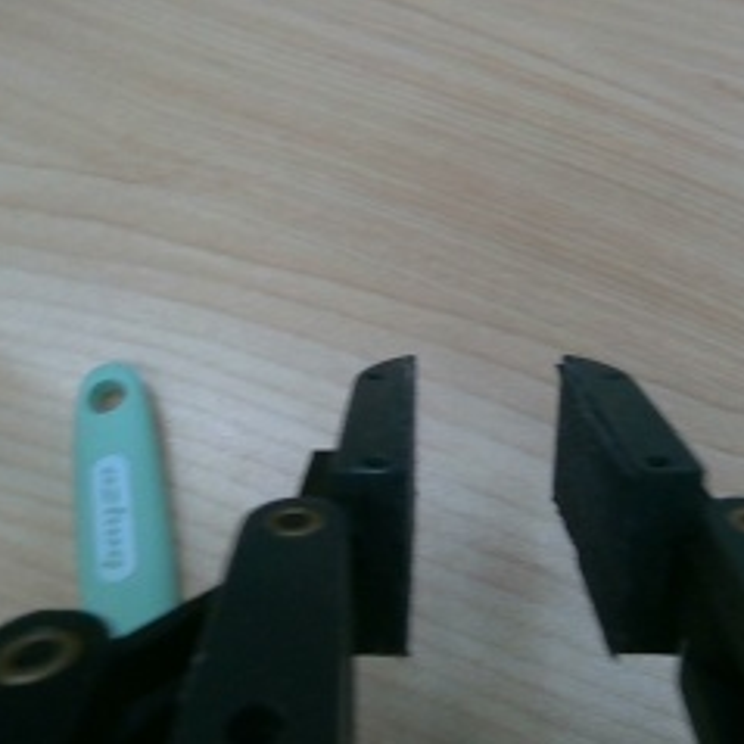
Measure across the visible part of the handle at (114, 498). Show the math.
Real size ≈ 1.8 cm
Endpoints: (75, 502), (168, 493)
Size in the image = √((168 − 75)² + (502 − 493)²) = 93 px
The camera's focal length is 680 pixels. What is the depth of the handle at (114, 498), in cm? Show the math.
Distance = focal length × real size ÷ size in the image = 680 × 1.8 ÷ 93 = 13.2 cm
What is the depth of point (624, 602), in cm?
7.7
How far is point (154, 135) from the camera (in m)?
0.177
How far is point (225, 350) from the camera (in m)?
0.152
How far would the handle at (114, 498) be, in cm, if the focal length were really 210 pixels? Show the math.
Distance = focal length × real size ÷ size in the image = 210 × 1.8 ÷ 93 = 4.1 cm
